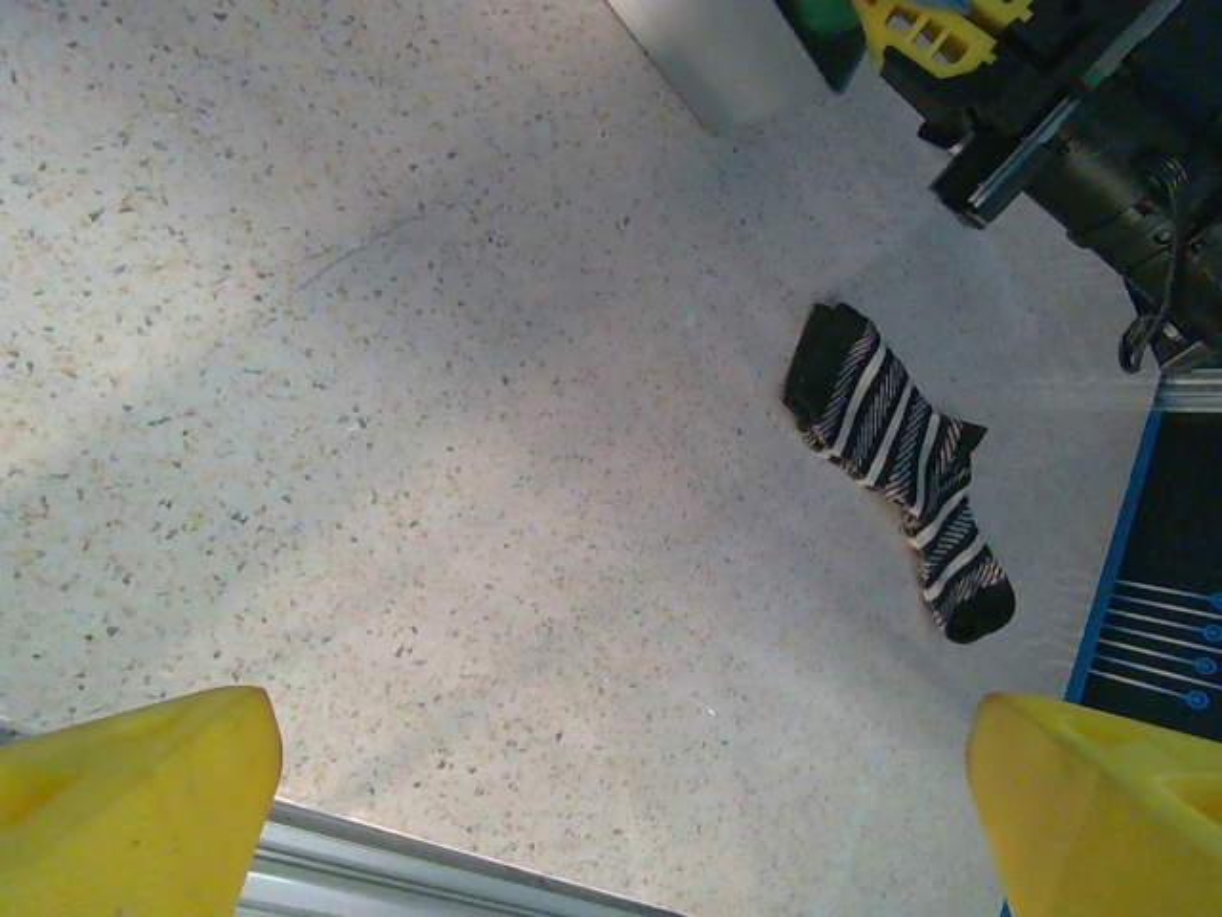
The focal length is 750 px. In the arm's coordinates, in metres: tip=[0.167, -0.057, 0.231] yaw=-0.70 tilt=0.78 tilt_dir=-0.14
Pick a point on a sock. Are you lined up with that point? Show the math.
Sock: at (863, 415)
Where the gripper would land if lowered straight down: (225, 512)
Offset right in the picture ~ 0.379 m
Offset up in the picture ~ 0.028 m
Picture right, in the arm's axes = (cos(yaw), sin(yaw)) = (cos(-0.70), sin(-0.70)) = (0.765, -0.644)
Picture up, in the arm's axes = (-sin(yaw), cos(yaw)) = (0.644, 0.765)
Move = offset right * picture right + offset up * picture up = 0.379 * (0.765, -0.644) + 0.028 * (0.644, 0.765) = (0.308, -0.223) m
New position = tip + move = (0.167, -0.057) + (0.308, -0.223) = (0.475, -0.280) m
Distance to move = sqrt(0.308**2 + (-0.223)**2) = 0.380 m
Lined up (within 0.02 m)? 0.380 >= 0.02, so no
